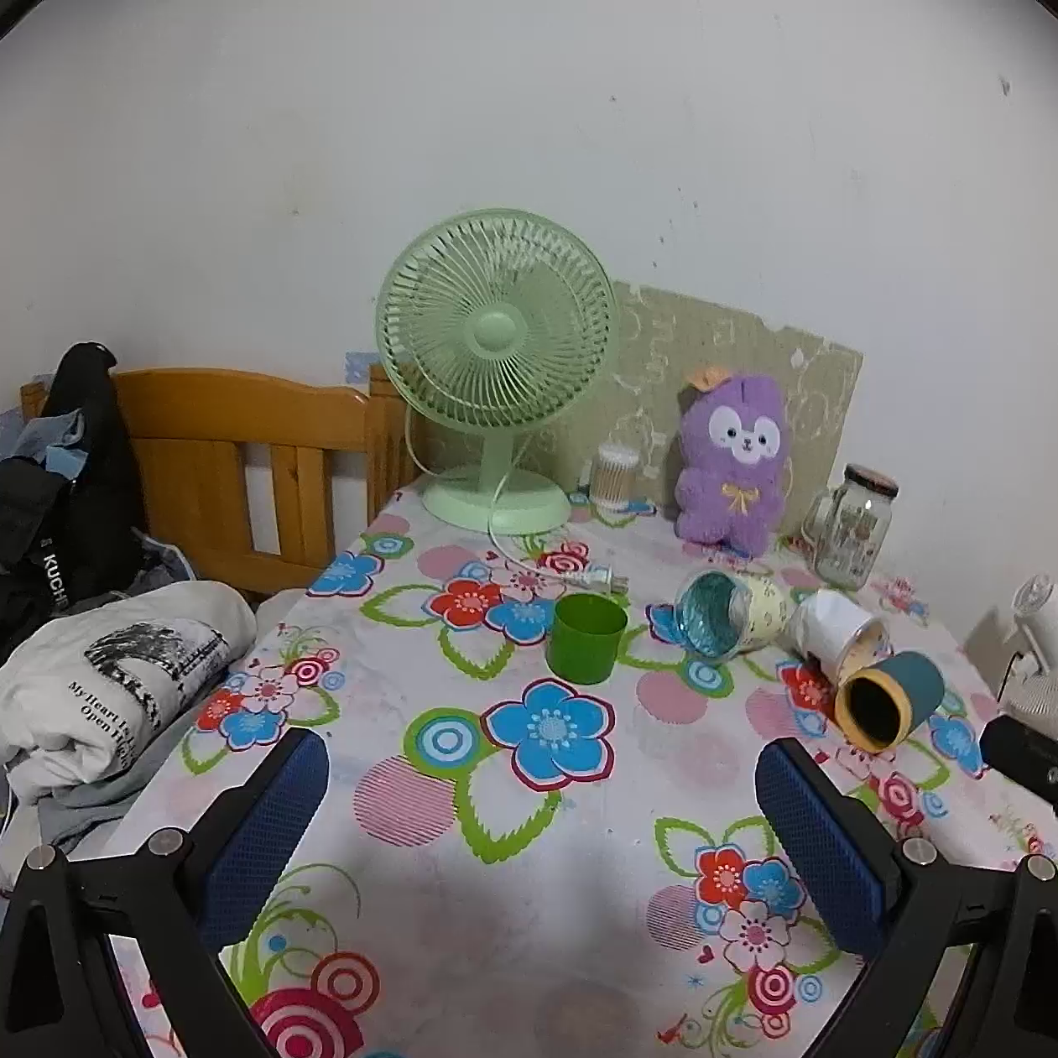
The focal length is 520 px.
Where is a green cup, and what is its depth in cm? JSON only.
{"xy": [586, 638], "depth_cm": 33.8}
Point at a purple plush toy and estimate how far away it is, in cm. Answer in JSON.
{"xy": [736, 462], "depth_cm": 55.1}
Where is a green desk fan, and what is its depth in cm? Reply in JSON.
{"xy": [497, 370], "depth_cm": 42.3}
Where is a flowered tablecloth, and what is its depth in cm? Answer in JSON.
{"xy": [534, 924], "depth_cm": 20.5}
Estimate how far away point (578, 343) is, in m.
0.424
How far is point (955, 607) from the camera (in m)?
0.701
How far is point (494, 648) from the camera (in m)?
0.383
